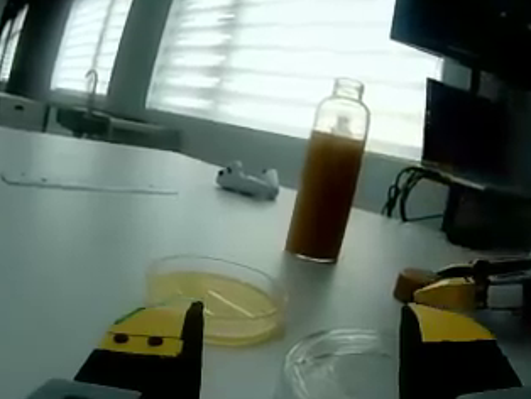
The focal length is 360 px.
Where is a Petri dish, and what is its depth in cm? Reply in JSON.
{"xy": [240, 296], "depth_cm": 25.5}
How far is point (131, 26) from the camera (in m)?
2.676
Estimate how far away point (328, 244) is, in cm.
41.1
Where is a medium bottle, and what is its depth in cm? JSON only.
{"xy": [342, 119], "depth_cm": 40.9}
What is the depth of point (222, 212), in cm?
54.1
